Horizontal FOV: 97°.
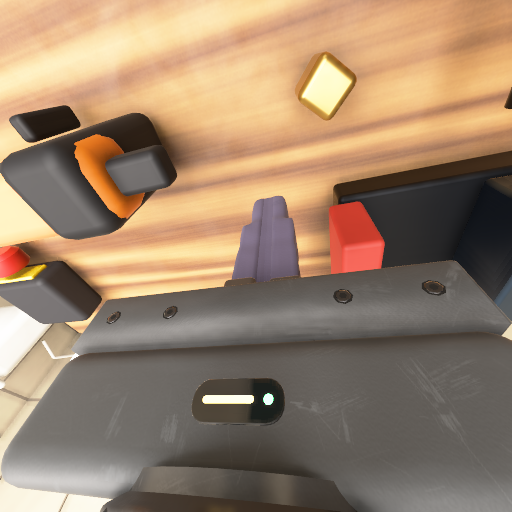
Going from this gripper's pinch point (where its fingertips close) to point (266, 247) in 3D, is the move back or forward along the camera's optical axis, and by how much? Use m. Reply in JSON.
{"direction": "back", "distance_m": 0.046}

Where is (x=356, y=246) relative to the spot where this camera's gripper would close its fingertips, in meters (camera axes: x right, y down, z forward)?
(0.063, 0.023, 0.015)

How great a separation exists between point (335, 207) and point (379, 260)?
0.210ft

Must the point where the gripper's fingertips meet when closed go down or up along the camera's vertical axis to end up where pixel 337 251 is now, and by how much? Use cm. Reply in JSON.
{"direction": "down", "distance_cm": 2.6}

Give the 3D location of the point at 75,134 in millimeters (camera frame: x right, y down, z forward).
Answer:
(-110, -74, 137)

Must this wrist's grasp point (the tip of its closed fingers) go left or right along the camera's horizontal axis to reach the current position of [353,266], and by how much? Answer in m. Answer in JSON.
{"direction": "right", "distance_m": 0.066}

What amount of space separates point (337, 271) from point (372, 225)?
0.174 ft

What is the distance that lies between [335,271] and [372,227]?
63 millimetres

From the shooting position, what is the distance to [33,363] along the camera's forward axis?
1807 mm

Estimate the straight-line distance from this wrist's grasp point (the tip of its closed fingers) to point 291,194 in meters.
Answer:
0.108

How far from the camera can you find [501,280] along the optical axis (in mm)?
183

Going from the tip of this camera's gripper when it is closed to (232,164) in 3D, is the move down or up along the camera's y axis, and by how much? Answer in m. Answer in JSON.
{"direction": "up", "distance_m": 0.064}

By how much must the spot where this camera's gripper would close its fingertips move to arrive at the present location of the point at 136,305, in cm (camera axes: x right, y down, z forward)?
(-5.0, 4.7, -7.4)

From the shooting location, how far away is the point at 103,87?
7.68 inches

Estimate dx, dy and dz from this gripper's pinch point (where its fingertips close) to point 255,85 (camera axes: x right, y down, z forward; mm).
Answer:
(-11, -112, 37)

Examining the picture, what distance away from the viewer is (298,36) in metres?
0.166

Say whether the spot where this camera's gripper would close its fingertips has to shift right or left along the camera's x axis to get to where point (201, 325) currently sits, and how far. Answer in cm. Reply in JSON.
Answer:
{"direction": "left", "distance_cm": 2.6}

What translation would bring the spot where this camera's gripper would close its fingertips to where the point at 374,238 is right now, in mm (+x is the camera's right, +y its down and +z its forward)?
(76, 17, 14)

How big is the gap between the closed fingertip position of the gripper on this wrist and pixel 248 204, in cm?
11.4

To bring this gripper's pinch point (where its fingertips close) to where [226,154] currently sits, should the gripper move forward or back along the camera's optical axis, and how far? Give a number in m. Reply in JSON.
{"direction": "forward", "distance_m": 0.075}
